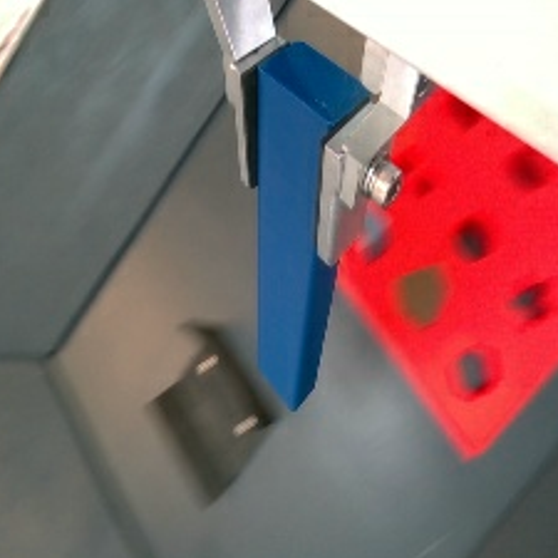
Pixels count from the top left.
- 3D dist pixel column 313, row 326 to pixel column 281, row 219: 4.9 centimeters
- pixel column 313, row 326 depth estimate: 18.6 centimeters
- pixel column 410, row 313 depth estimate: 33.6 centimeters
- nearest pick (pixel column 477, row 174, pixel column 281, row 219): pixel column 281, row 219
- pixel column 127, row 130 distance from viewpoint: 51.5 centimeters
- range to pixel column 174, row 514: 49.1 centimeters
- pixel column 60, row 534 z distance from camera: 47.8 centimeters
